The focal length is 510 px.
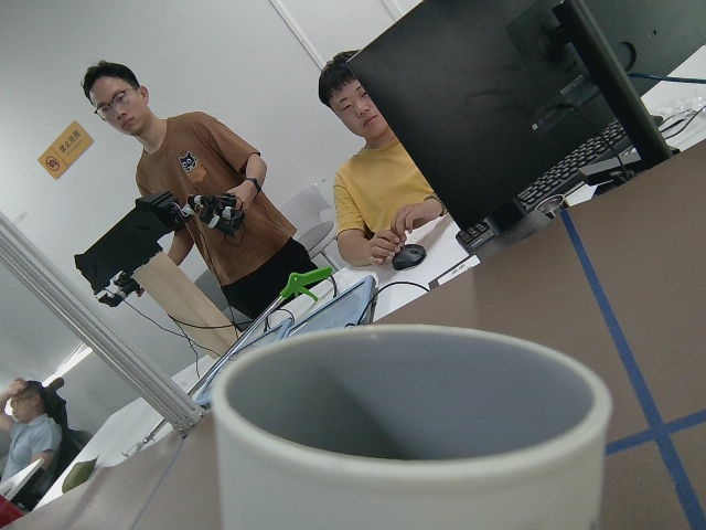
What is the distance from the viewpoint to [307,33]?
2469 mm

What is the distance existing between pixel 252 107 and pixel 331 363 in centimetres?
269.2

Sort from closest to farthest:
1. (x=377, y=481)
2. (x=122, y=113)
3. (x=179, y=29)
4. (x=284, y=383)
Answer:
(x=377, y=481)
(x=284, y=383)
(x=122, y=113)
(x=179, y=29)

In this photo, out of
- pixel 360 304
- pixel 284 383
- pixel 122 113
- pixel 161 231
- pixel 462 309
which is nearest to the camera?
pixel 284 383

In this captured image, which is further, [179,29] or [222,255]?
[179,29]

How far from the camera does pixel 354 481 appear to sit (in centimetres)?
8.8

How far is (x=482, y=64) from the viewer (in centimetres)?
73.7

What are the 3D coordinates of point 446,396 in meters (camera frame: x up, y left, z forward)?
(-0.042, -0.029, 0.159)

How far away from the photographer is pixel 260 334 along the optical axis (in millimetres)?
1546

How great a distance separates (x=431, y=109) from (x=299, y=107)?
2011 millimetres

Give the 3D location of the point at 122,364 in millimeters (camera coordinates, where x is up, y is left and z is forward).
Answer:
(-194, 442, 973)

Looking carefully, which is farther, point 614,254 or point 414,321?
point 414,321

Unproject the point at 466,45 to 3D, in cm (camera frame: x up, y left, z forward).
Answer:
(31.0, -15.9, 72.7)

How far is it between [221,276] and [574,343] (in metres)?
1.75

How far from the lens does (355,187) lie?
165.5cm

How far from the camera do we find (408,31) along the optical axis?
2.337 feet

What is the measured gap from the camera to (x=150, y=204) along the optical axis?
5.094 feet

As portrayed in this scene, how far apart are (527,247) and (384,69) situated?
322 millimetres

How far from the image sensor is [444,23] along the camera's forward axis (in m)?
0.72

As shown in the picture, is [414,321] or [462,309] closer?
[462,309]

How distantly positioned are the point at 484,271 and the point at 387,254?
1.787 feet

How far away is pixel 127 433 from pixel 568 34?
1755 millimetres

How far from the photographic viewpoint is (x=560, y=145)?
0.79 m
